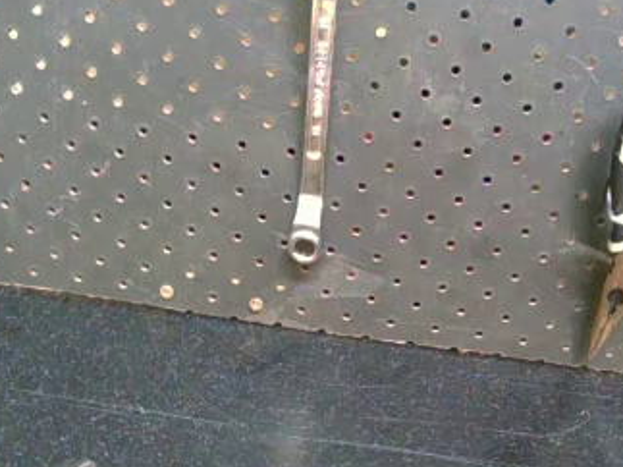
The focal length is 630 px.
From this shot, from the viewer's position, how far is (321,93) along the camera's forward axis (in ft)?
1.03

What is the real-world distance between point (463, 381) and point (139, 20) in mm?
251

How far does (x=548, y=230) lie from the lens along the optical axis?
327 millimetres

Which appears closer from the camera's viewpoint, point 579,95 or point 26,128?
point 579,95

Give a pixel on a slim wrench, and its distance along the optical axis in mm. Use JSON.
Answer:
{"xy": [313, 91], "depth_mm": 314}

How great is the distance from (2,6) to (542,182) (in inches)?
11.25

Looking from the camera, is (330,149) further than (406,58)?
Yes

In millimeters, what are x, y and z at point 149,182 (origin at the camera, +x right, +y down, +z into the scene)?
(-86, -27, 355)

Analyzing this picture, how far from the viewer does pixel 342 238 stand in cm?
34.9

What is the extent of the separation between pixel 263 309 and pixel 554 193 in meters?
0.18

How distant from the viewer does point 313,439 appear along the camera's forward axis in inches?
11.71

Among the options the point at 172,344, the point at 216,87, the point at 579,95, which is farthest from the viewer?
the point at 172,344

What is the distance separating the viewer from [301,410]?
31.4 cm

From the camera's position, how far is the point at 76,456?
0.28 meters

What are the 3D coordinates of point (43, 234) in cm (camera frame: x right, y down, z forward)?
(-15.0, 0.1, 37.7)

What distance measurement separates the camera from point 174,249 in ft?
1.21

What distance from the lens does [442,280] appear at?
0.35 metres

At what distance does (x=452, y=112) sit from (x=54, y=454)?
245 millimetres
